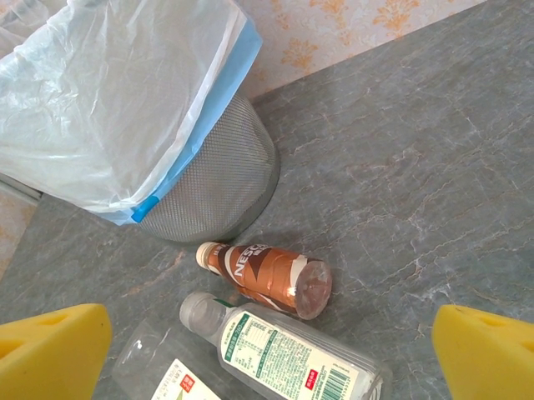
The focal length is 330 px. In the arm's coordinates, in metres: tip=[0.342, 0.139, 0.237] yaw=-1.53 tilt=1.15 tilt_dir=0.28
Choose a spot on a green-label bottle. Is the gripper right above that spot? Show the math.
Green-label bottle: at (288, 354)
Going straight down, the gripper lands at: (405, 392)
Gap right in the image ≈ -0.067 m
Gap up in the image ≈ 0.023 m
Image right, in the arm's axes = (cos(yaw), sin(yaw)) = (cos(-1.53), sin(-1.53)) = (0.041, -0.999)
Image up, in the arm's axes = (-sin(yaw), cos(yaw)) = (0.999, 0.041)
Move = gap right × image right + gap up × image up = -0.067 × (0.041, -0.999) + 0.023 × (0.999, 0.041) = (0.020, 0.068) m
Target = tip + move = (0.342, 0.139) + (0.020, 0.068) = (0.362, 0.207) m
Length of the move = √(0.020² + 0.068²) = 0.071 m
Lined up (within 0.02 m)? 0.071 ≥ 0.02, so no
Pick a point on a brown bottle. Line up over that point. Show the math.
Brown bottle: at (263, 275)
Going straight down, the gripper lands at: (405, 392)
Gap right in the image ≈ -0.090 m
Gap up in the image ≈ 0.090 m
Image right, in the arm's axes = (cos(yaw), sin(yaw)) = (cos(-1.53), sin(-1.53)) = (0.041, -0.999)
Image up, in the arm's axes = (-sin(yaw), cos(yaw)) = (0.999, 0.041)
Move = gap right × image right + gap up × image up = -0.090 × (0.041, -0.999) + 0.090 × (0.999, 0.041) = (0.086, 0.094) m
Target = tip + move = (0.342, 0.139) + (0.086, 0.094) = (0.428, 0.233) m
Length of the move = √(0.086² + 0.094²) = 0.127 m
Already lined up (within 0.02 m)? 0.127 ≥ 0.02, so no
